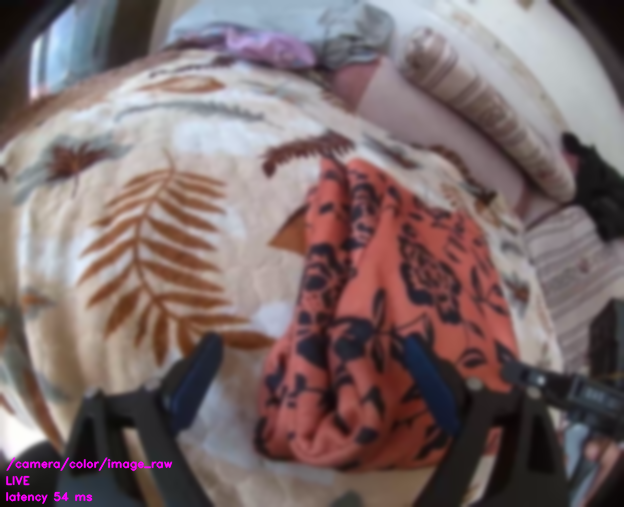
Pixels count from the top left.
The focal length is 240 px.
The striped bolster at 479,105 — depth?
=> 37.6 cm
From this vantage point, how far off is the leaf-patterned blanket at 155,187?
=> 14.9 cm
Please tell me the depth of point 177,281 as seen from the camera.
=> 12.5 cm
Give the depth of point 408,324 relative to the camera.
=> 12.4 cm
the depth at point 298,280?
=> 16.6 cm
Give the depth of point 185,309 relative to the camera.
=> 11.9 cm
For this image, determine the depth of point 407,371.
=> 9.6 cm
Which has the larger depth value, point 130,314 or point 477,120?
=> point 477,120
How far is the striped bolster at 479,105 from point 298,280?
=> 63.2 cm
